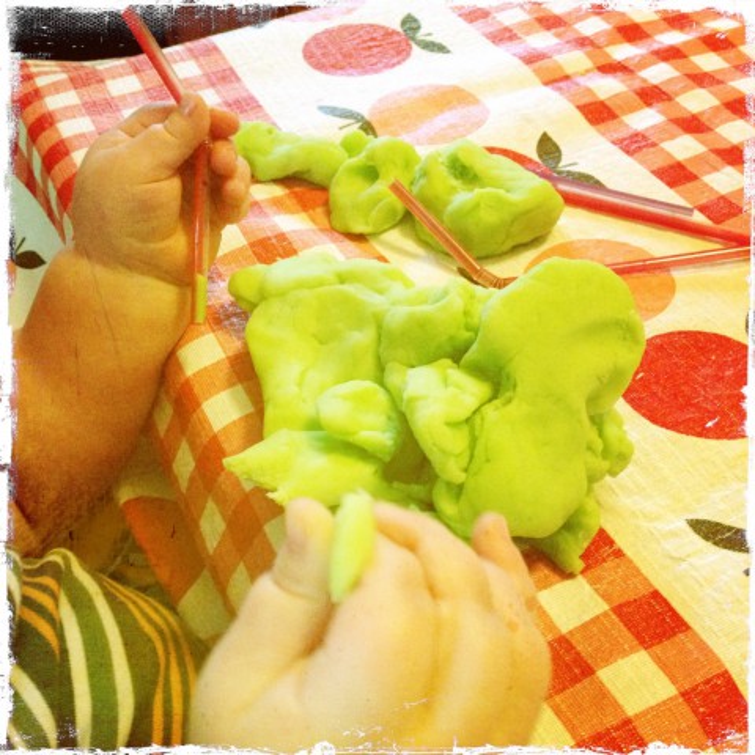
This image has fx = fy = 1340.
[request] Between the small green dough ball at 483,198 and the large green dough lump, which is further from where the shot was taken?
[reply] The more distant is the small green dough ball.
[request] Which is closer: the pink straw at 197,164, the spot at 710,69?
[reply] The pink straw at 197,164 is closest.
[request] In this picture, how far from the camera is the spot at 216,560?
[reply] The spot at 216,560 sits about 447mm away.
